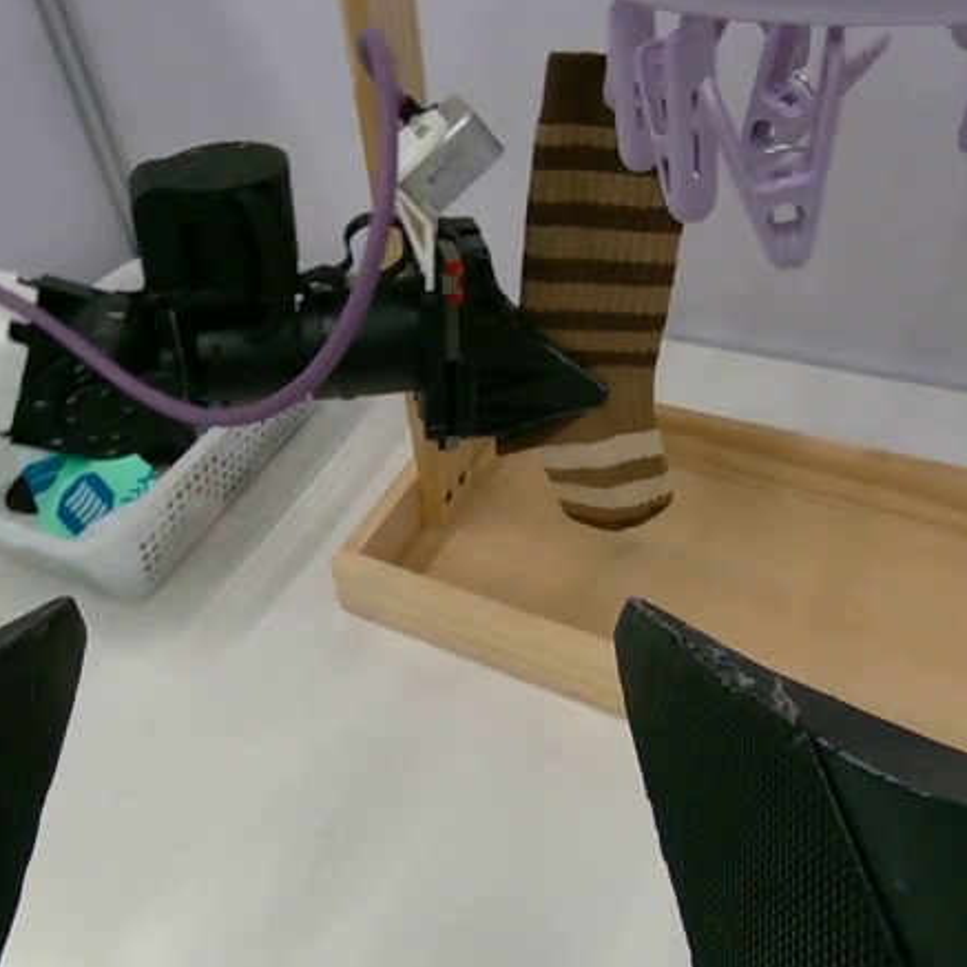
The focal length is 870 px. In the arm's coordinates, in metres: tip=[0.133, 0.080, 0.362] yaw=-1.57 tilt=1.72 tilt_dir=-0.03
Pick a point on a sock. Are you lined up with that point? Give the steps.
Sock: pixel (600, 229)
Spot straight below the gripper: below the image
Error right in the image ≈ 0.106 m
Error up in the image ≈ 0.290 m
Image right, in the arm's axes = (cos(yaw), sin(yaw)) = (cos(-1.57), sin(-1.57)) = (0.001, -1.000)
Image up, in the arm's axes = (-sin(yaw), cos(yaw)) = (1.000, 0.001)
Move = error right × image right + error up × image up = 0.106 × (0.001, -1.000) + 0.290 × (1.000, 0.001) = (0.290, -0.106) m
New position = tip + move = (0.133, 0.080) + (0.290, -0.106) = (0.423, -0.026) m
Distance to move = √(0.290² + (-0.106)²) = 0.309 m
Lined up (within 0.02 m)? 0.309 ≥ 0.02, so no
